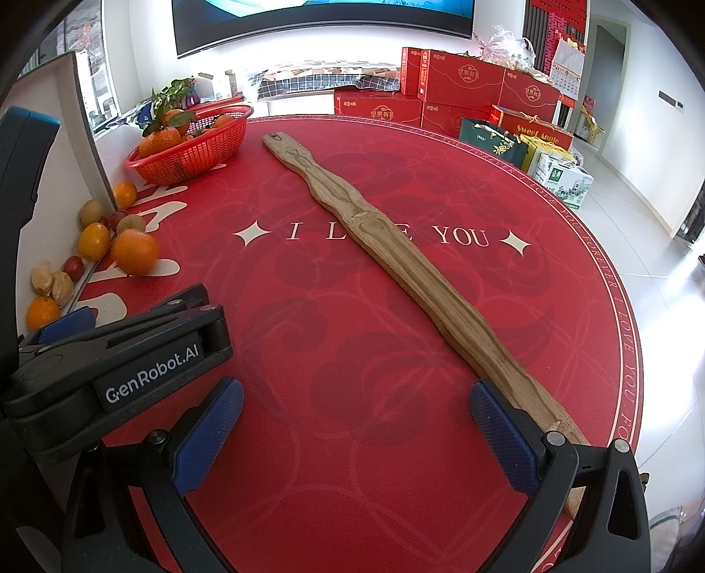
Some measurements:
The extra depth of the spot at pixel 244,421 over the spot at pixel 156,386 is 41 millimetres.
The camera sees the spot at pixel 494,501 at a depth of 79 millimetres.
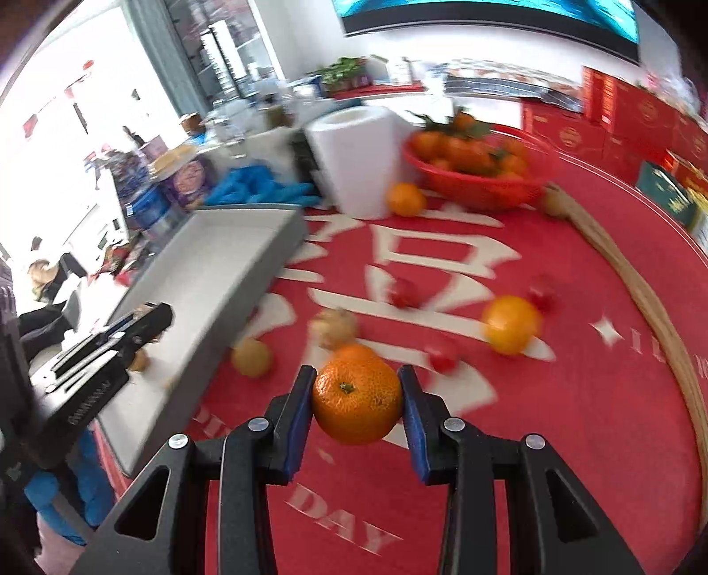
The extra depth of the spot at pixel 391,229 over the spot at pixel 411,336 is 69 millimetres.
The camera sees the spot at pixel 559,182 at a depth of 237 millimetres.
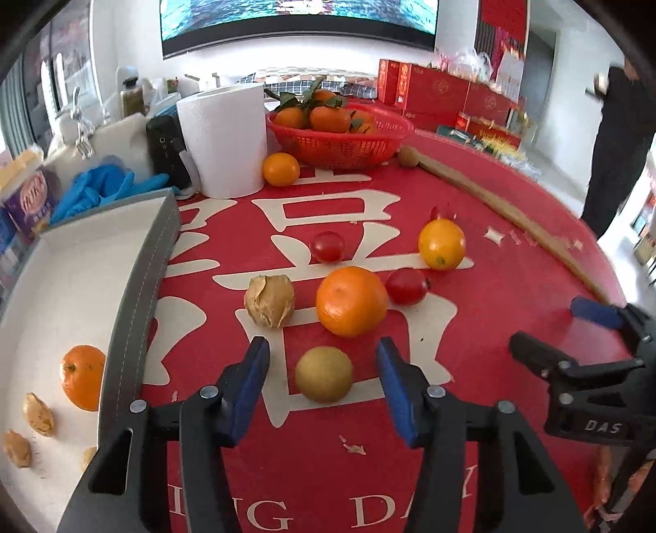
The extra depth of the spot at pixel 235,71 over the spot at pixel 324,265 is 968 millimetres.
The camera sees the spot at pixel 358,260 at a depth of 165 millimetres.
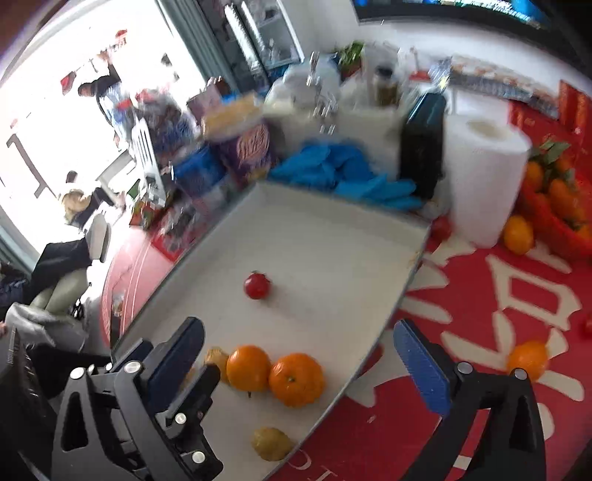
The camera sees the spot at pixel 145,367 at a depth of 61 millimetres.
